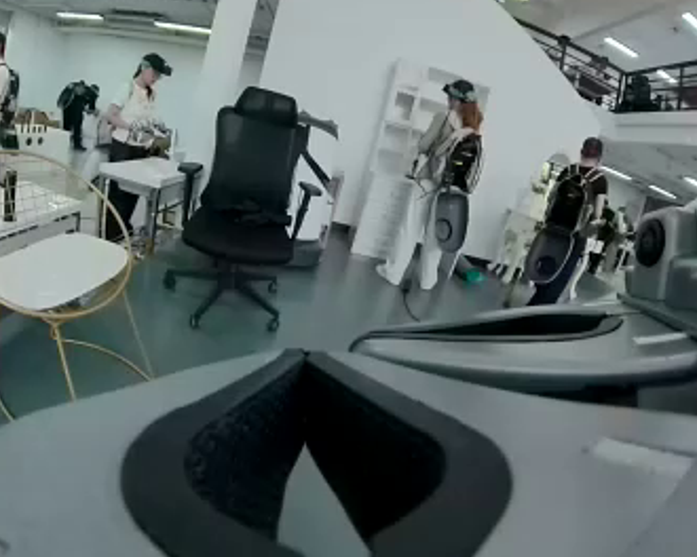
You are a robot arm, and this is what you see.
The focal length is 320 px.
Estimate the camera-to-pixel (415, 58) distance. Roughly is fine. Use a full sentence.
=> The distance from the camera to pixel (415, 58) is 2.6m.
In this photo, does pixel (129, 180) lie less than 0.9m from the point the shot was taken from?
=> No
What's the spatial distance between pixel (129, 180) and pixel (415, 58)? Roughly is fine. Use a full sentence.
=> Going straight from pixel (129, 180) to pixel (415, 58) covers 2.8m.
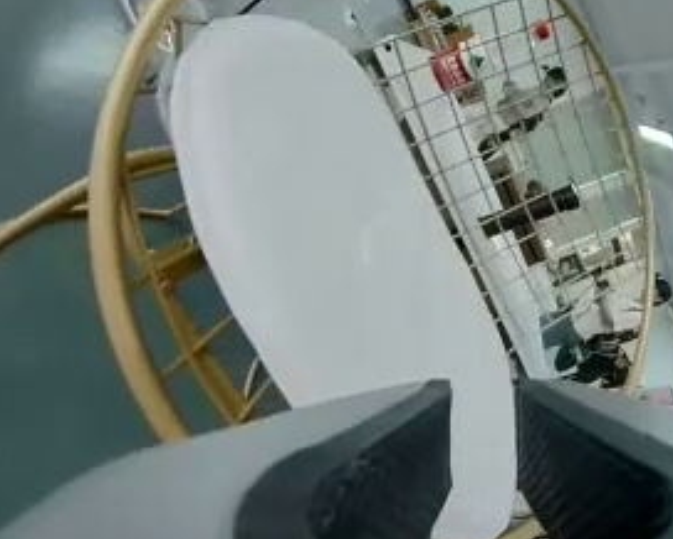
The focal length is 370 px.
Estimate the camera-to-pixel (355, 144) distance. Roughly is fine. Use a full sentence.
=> The distance from the camera to pixel (355, 144) is 0.3m.
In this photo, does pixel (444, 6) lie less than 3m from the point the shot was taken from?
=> No
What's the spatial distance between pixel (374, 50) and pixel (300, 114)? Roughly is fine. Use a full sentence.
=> Going straight from pixel (374, 50) to pixel (300, 114) covers 0.3m.
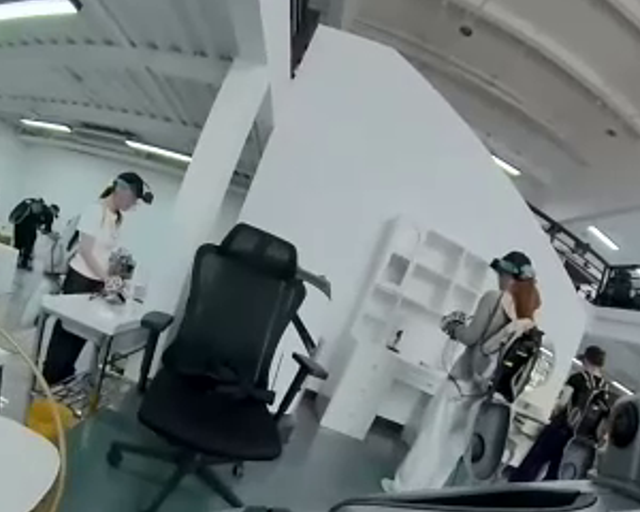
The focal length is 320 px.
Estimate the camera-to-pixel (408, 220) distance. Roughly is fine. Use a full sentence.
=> The distance from the camera to pixel (408, 220) is 2.9m.
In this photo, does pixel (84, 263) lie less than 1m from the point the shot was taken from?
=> No
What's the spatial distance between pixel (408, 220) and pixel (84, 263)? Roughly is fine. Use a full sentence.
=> Going straight from pixel (408, 220) to pixel (84, 263) covers 2.5m.
